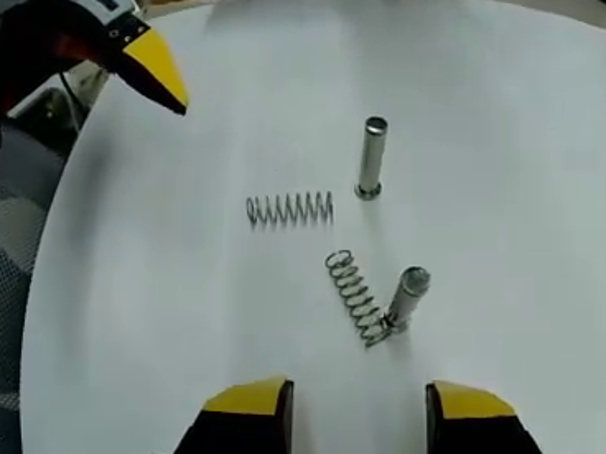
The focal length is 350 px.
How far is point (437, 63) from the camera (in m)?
0.305
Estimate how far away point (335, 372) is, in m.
0.168
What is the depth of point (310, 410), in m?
0.158
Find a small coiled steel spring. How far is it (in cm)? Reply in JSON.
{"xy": [348, 280], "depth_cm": 19.3}
